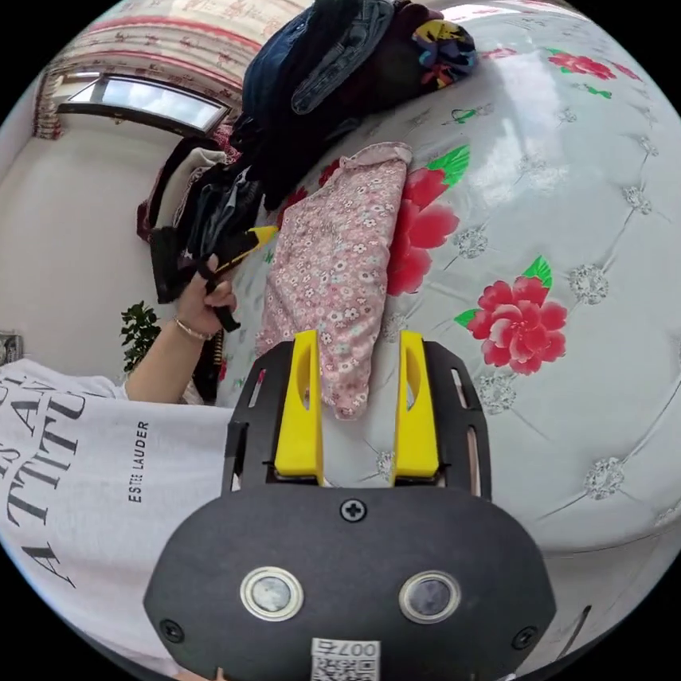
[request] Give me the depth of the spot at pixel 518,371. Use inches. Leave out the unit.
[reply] 5.4
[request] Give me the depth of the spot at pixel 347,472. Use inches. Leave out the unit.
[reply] 9.0
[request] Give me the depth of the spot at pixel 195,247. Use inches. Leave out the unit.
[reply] 28.1
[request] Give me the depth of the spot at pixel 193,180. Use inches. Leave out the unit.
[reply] 21.2
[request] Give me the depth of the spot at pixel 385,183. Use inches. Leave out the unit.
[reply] 10.0
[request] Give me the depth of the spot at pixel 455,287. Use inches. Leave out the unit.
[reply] 7.3
